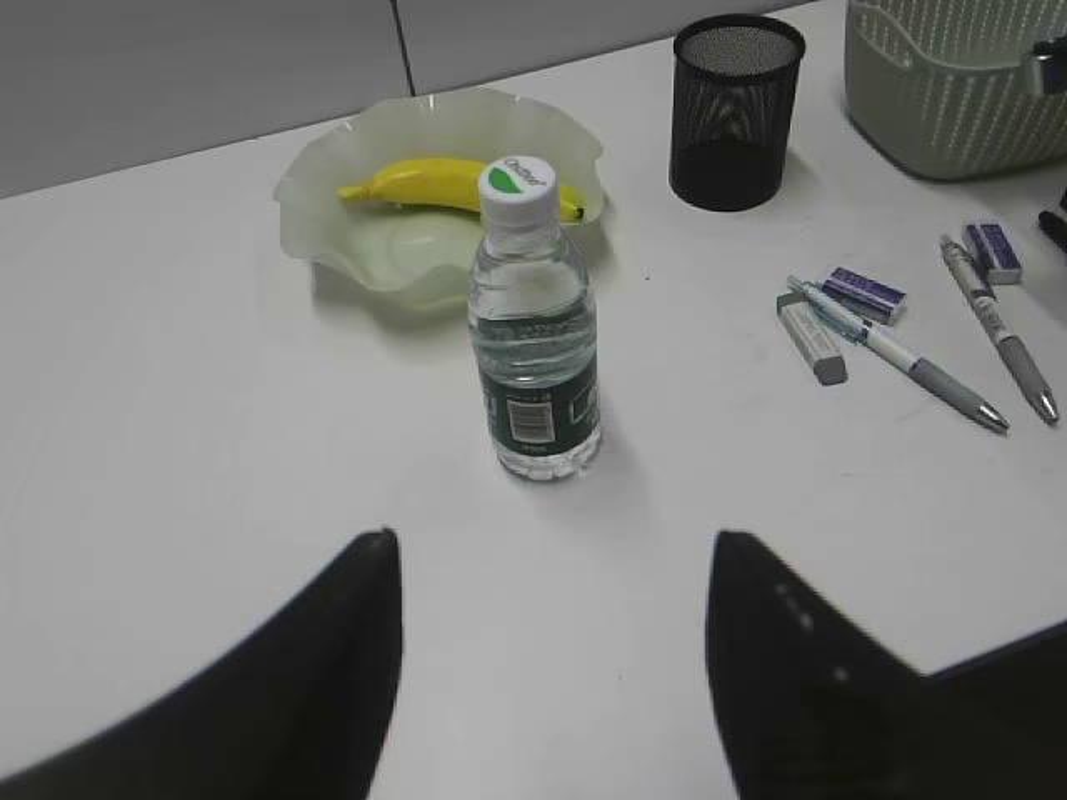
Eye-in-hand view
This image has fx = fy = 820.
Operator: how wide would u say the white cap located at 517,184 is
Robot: approx. 2.9 cm
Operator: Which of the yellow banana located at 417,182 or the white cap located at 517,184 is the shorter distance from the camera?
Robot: the white cap
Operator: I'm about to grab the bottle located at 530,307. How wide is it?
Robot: approx. 5.4 cm
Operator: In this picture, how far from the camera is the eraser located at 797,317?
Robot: approx. 48.4 cm
